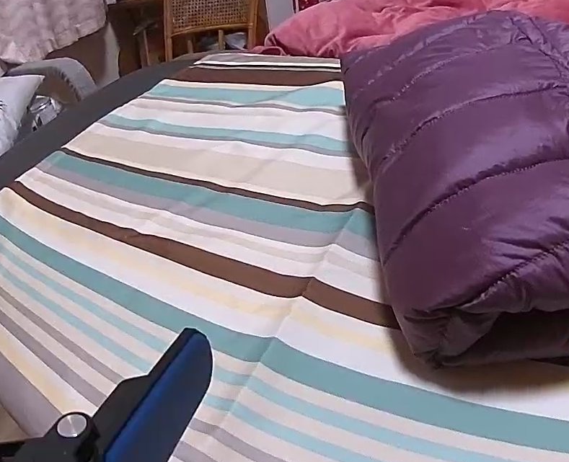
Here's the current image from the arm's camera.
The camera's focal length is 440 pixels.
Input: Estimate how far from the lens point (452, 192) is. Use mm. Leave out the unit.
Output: 212
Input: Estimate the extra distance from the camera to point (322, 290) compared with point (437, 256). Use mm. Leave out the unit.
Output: 63
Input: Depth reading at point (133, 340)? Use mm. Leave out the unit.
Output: 264
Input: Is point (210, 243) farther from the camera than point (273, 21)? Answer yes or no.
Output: no
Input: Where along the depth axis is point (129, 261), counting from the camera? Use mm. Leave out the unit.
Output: 325
